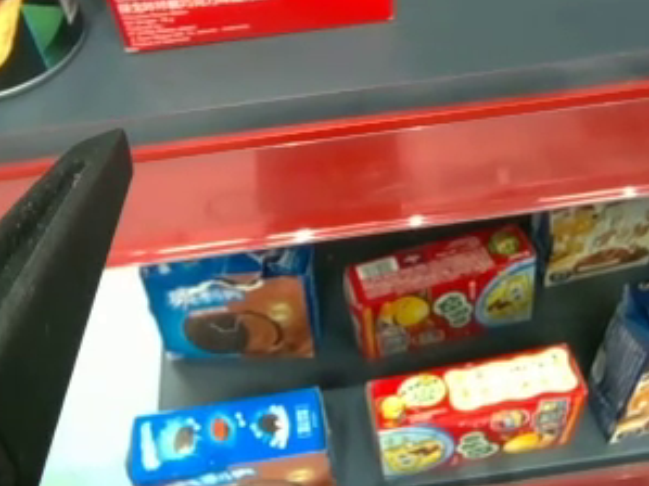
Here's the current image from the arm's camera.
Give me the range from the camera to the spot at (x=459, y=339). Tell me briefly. Around 608 mm.
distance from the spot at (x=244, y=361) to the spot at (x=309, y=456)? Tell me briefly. It's about 153 mm.
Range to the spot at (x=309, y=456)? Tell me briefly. Roughly 486 mm.
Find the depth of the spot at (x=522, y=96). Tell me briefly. 223 mm, roughly.
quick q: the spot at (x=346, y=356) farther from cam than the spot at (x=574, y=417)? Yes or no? yes
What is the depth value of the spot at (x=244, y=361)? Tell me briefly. Estimated at 621 mm.
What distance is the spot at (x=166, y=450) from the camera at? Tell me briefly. It's roughly 495 mm from the lens.
